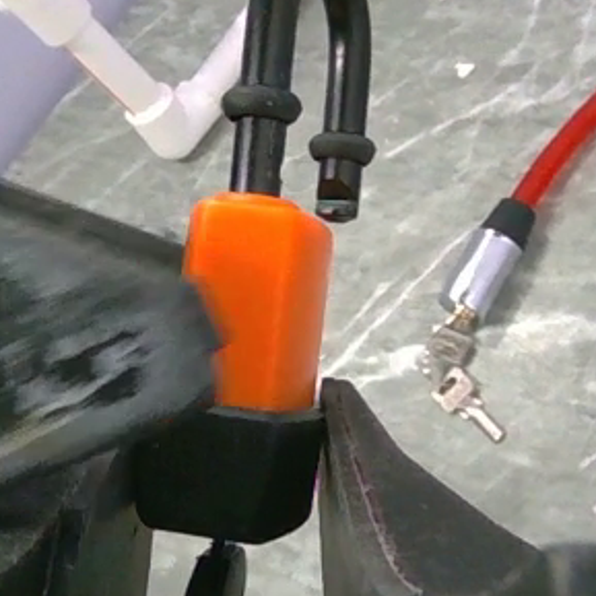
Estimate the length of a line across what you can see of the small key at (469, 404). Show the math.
Physical span ≈ 3.8 cm
Endpoints: (444, 379), (504, 439)
Span in the image = √((504 − 444)² + (439 − 379)²) = 85 px
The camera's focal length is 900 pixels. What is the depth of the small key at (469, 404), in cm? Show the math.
Distance from the camera = focal length × physical span ÷ span in the image = 900 × 3.8 ÷ 85 = 40.2 cm
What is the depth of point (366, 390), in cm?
43.8
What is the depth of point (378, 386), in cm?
43.5
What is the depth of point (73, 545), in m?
0.081
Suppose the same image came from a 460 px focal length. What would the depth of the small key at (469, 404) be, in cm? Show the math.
Distance from the camera = focal length × physical span ÷ span in the image = 460 × 3.8 ÷ 85 = 20.6 cm
